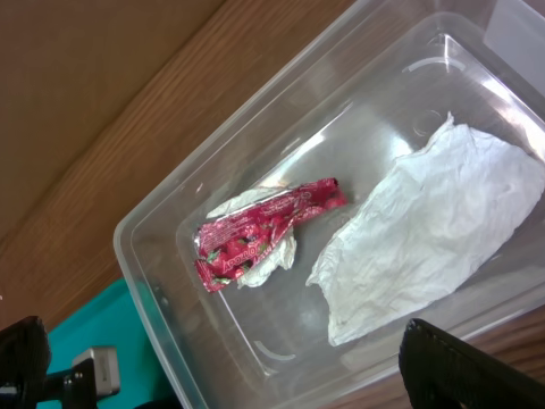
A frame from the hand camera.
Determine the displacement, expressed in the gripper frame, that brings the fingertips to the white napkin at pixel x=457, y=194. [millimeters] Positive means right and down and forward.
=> [168, 33, 172]
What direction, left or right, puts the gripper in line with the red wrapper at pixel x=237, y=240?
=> right
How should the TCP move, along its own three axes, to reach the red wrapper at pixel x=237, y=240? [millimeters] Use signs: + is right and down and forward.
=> [12, 90, 204]
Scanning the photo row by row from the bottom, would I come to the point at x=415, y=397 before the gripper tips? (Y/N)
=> Y
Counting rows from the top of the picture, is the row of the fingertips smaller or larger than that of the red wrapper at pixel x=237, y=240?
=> larger
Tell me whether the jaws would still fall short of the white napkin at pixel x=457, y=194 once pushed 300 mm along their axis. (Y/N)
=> N
